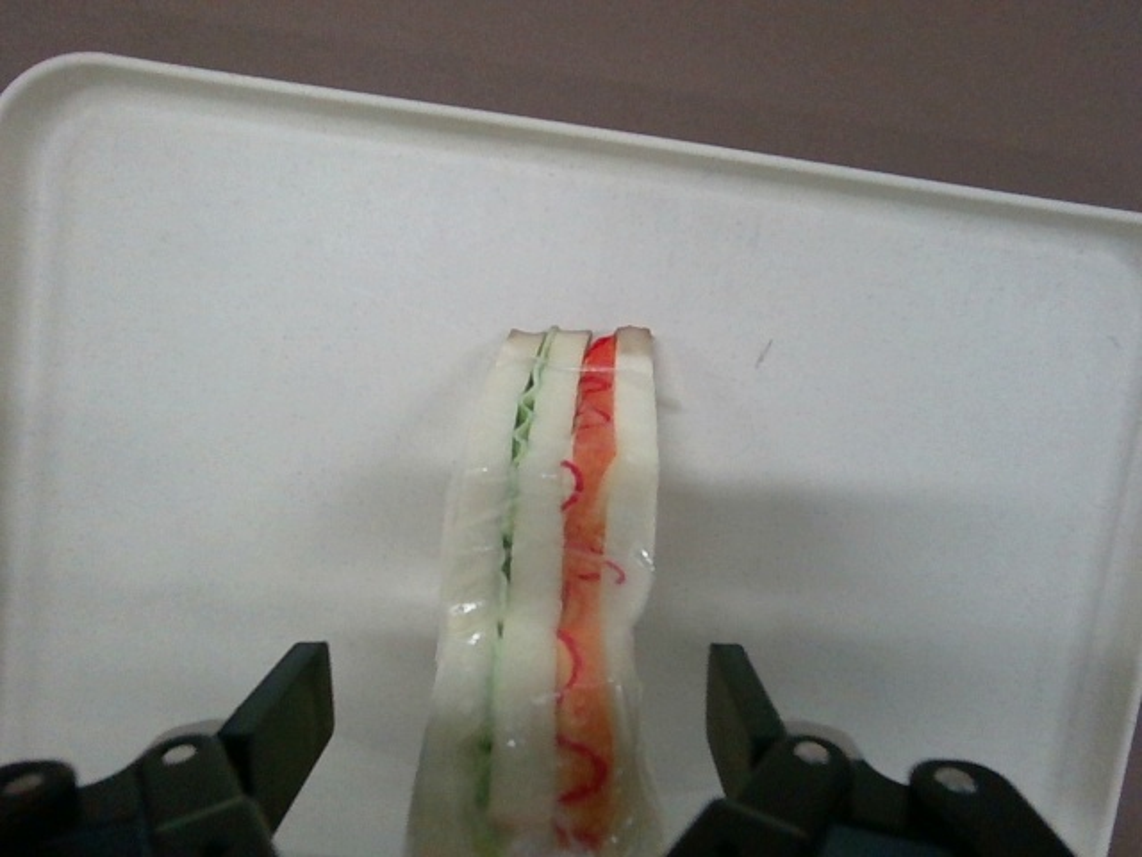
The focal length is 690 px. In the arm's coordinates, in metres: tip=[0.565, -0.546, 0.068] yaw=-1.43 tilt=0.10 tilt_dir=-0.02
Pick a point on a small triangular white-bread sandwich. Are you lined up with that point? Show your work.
Small triangular white-bread sandwich: pixel (552, 607)
Where the gripper would land: (524, 659)
Error right in the picture: about 0.007 m
Error up in the picture: about 0.017 m
Picture right, in the arm's axes = (cos(yaw), sin(yaw)) = (cos(-1.43), sin(-1.43)) = (0.140, -0.990)
Picture up, in the arm's axes = (-sin(yaw), cos(yaw)) = (0.990, 0.140)
Move = error right * picture right + error up * picture up = 0.007 * (0.140, -0.990) + 0.017 * (0.990, 0.140) = (0.018, -0.005) m
Target = tip + move = (0.565, -0.546) + (0.018, -0.005) = (0.583, -0.551) m
Distance to move = sqrt(0.018^2 + (-0.005)^2) = 0.019 m
Lined up (within 0.02 m)? 0.019 < 0.02, so yes
